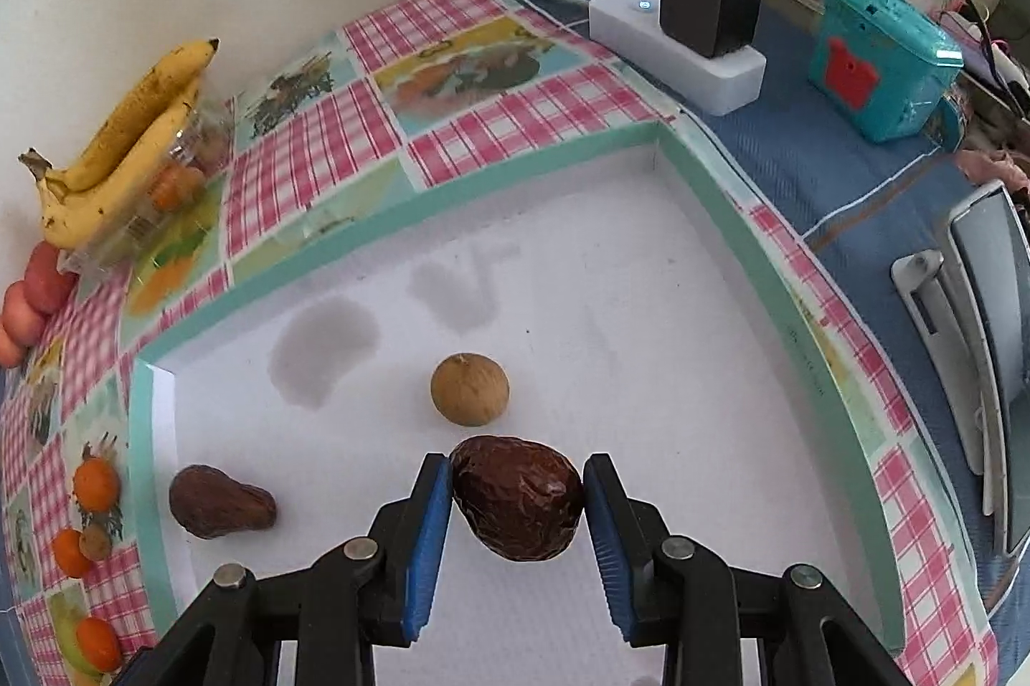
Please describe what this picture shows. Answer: A black and blue two-jawed gripper works over a shallow white tray with a green rim containing brown fruit-like objects, set on a pink checked, fruit-patterned cloth with bananas and other fruit nearby.
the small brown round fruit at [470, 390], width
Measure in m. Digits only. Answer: 0.027
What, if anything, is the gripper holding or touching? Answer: The gripper is holding a dark brown, wrinkled, fruit-like object between its jaws.
